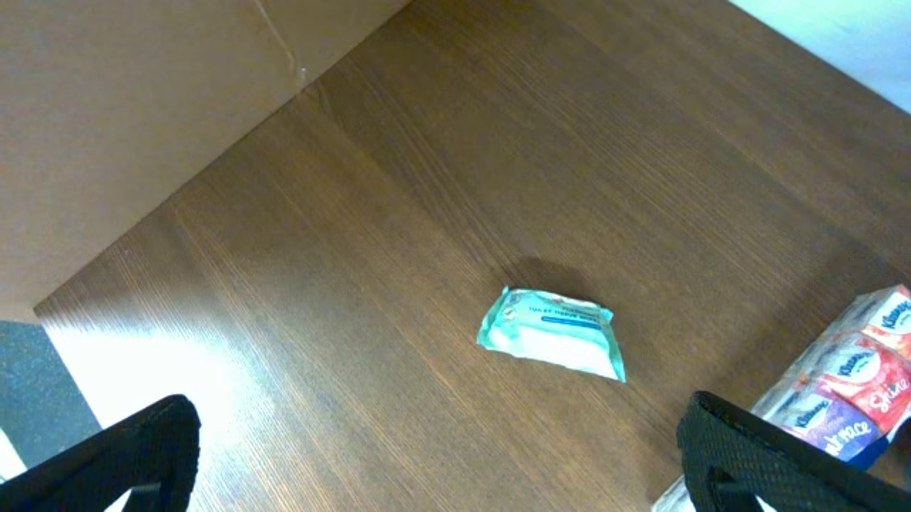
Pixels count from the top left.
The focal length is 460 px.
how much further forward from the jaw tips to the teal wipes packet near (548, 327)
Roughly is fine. 10 inches
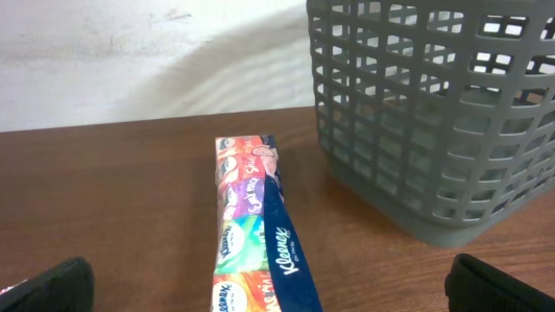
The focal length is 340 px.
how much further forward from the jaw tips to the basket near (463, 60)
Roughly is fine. 6 inches
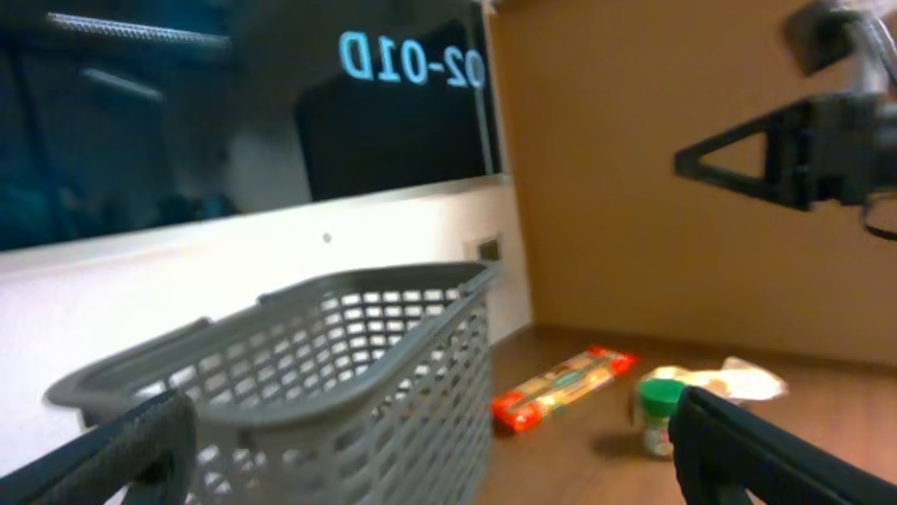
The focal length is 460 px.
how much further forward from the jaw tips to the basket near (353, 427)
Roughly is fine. 6 inches
